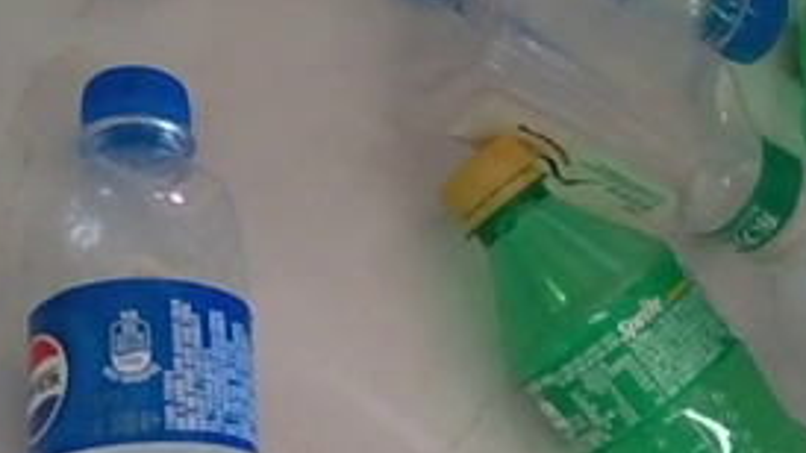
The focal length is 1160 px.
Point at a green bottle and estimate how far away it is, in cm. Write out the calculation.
Pixel: (616, 342)
Endpoints: (560, 431), (713, 310)
Apparent span = sqrt((713 - 560)**2 + (431 - 310)**2) = 195 px
Actual span ~ 5.7 cm
Depth = focal length * actual span / apparent span = 1160 * 5.7 / 195 = 33.9 cm
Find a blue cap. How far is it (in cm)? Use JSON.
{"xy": [748, 16], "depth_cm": 41.5}
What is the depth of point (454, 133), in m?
0.363
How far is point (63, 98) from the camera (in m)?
0.343
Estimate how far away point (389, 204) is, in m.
0.377
